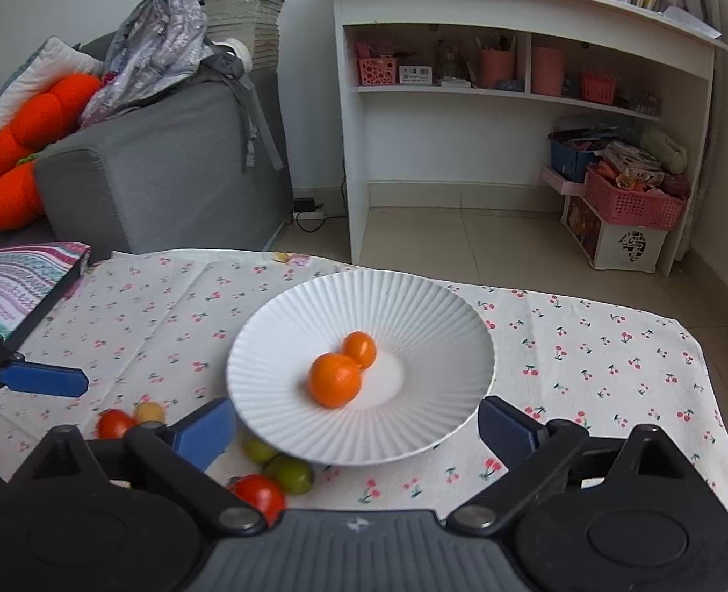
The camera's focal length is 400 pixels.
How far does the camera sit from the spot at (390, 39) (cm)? 101.3 centimetres
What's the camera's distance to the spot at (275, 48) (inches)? 40.1 inches
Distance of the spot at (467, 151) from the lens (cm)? 125.6 centimetres
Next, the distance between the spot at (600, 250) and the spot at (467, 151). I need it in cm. 54.9 centimetres
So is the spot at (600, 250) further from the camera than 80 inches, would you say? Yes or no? no
